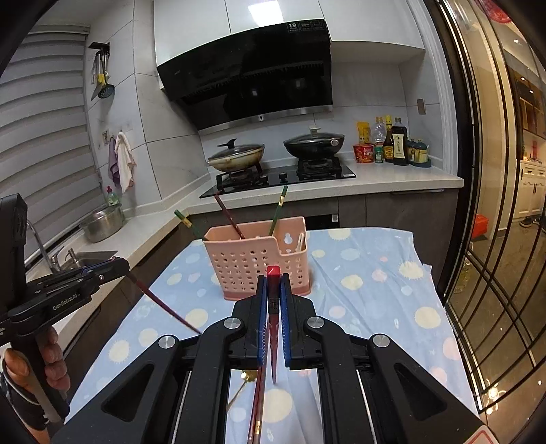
By how much does the camera's distance to pixel (279, 396) exceed its distance to pixel (308, 362)?
161 mm
So how far away from us is pixel (310, 332) in this picture?
75 mm
how far apart pixel (243, 50) and pixel (310, 332)
1117 mm
